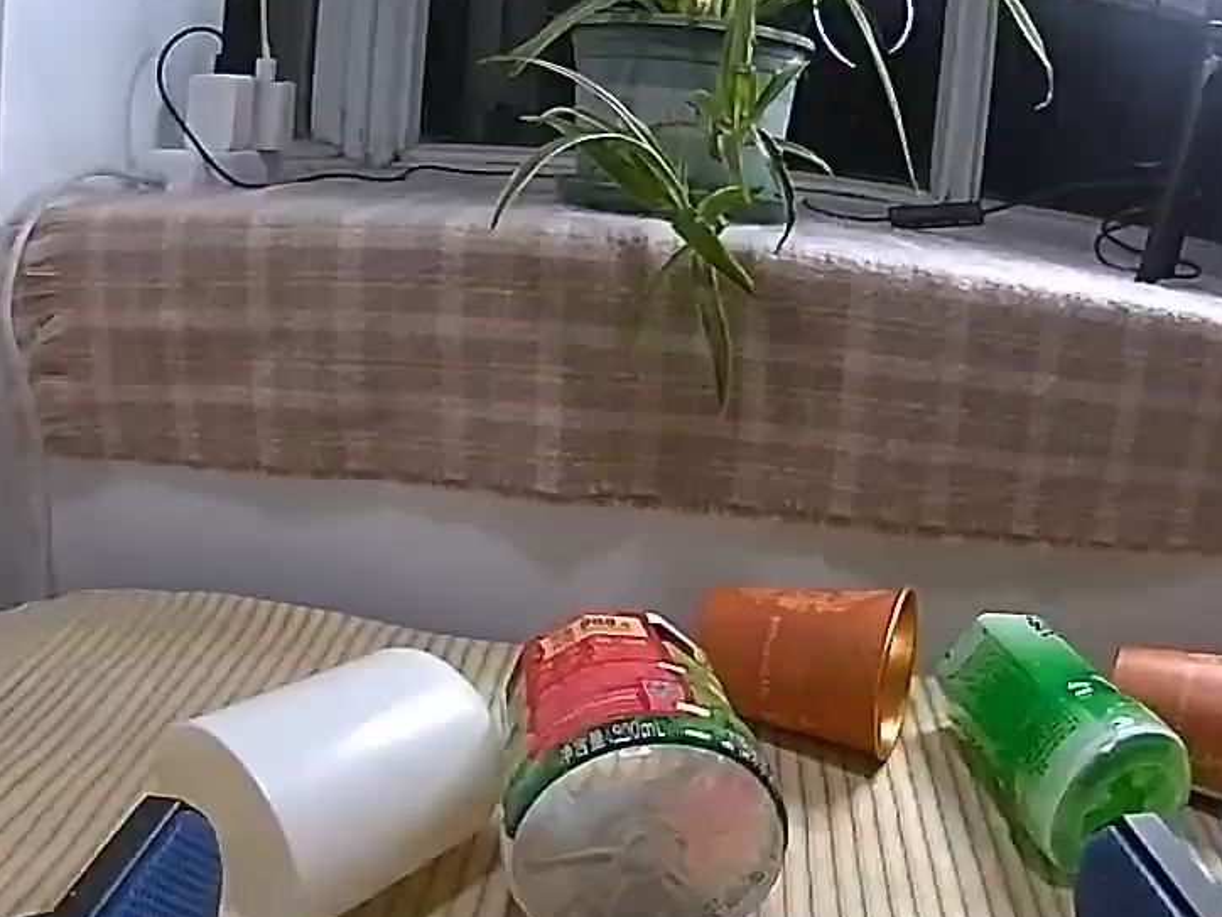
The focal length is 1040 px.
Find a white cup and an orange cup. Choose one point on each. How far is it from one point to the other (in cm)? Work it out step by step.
White cup: at (329, 782), depth: about 28.2 cm
Orange cup: at (807, 661), depth: about 40.9 cm
Difference across the image: about 15.7 cm
Depth difference = 40.9 - 28.2 = 12.7 cm
Total distance = sqrt(difference across the image^2 + depth difference^2) = sqrt(15.7^2 + 12.7^2) = 20.2 cm
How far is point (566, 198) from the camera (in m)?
0.545
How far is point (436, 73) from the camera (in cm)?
119.1
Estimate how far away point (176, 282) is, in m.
0.483
